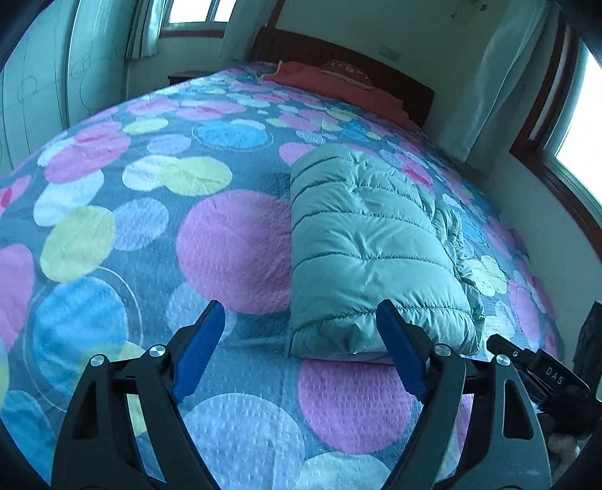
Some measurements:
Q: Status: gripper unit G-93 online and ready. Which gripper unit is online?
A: The gripper unit online is G-93.
Q: Estimate the distance from the camera to the pale green quilted puffer jacket seen at 361,241. Report lengths in centimetres. No need to be exact.
A: approx. 19 cm
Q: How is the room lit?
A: Dim, with bright windows
Q: Tell me how far into the scene the spot at pixel 356,101 sits, measured from the camera. Report lengths in centimetres. No need to be exact.
A: approx. 115 cm
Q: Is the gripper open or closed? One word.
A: Open
Q: Need the farther of the red pillow seen at 338,83 and the spot at pixel 229,110 from the camera.
A: the red pillow seen at 338,83
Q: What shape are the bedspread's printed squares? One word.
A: Circles
